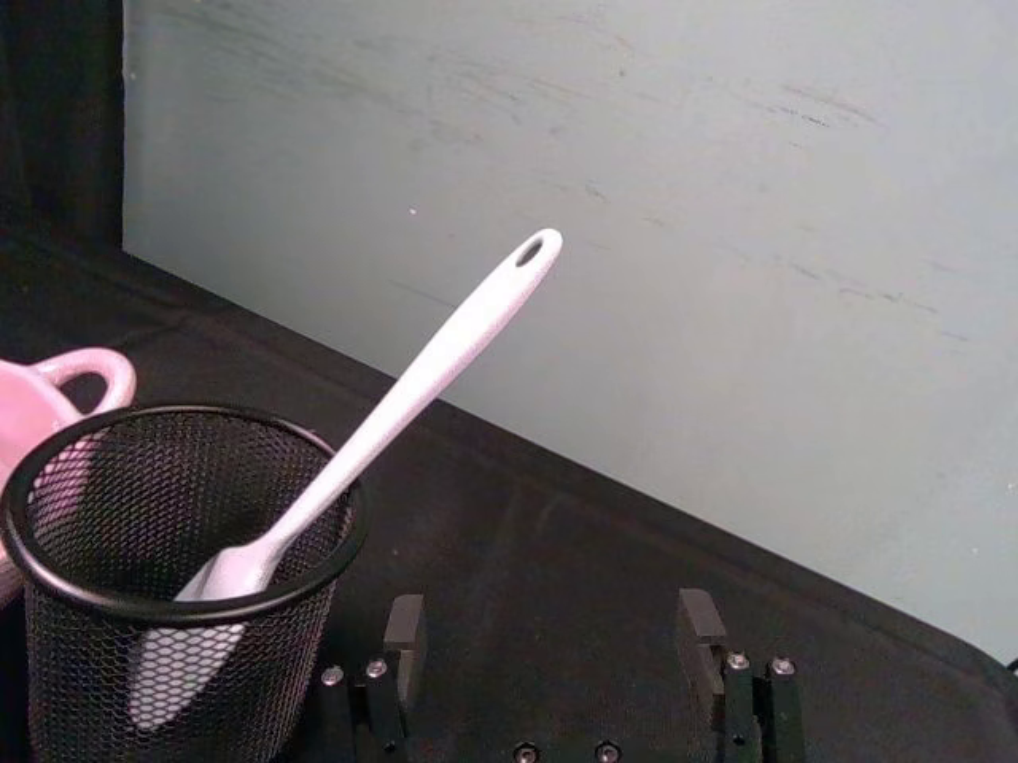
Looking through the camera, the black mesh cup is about 0.19 m away.
